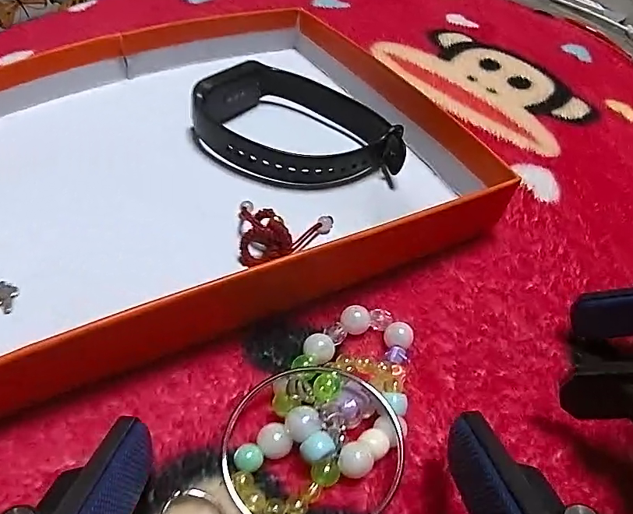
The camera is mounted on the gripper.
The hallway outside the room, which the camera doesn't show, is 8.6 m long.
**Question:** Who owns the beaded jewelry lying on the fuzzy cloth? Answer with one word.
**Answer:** Unknown

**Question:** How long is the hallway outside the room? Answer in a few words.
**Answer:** 8.6 m long

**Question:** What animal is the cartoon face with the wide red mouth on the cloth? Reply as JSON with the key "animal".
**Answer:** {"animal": "monkey"}

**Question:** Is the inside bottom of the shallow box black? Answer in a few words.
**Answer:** No, it's white.

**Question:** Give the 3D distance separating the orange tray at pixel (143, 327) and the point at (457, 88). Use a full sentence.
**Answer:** The estimated distance from the point at (457, 88) to the orange tray at pixel (143, 327) is 25.7 centimetres.

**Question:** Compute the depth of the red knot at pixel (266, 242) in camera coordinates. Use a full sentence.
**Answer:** The red knot at pixel (266, 242) is at a depth of 16.9 centimetres.

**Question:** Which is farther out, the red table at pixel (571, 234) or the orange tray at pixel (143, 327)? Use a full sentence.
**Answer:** Of the red table at pixel (571, 234) and the orange tray at pixel (143, 327), the more remote from the camera is the red table.

